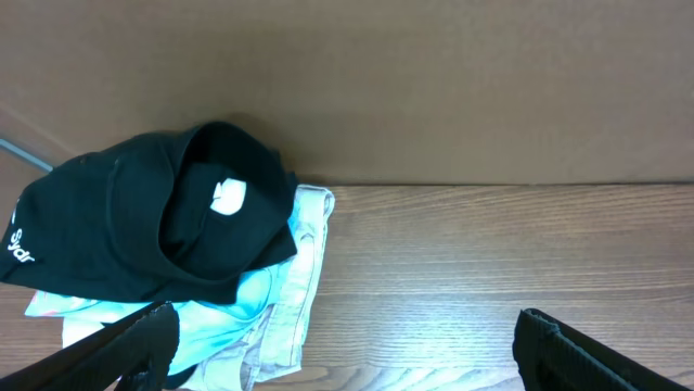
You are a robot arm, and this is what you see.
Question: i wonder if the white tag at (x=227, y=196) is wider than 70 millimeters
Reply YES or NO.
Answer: NO

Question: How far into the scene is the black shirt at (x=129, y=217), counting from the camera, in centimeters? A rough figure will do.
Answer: 27 centimeters

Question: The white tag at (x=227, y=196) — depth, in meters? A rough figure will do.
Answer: 0.30 meters

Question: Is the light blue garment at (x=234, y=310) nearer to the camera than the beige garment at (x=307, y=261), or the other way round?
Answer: The light blue garment

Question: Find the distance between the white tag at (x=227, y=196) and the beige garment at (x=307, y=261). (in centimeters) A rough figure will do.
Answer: 15 centimeters

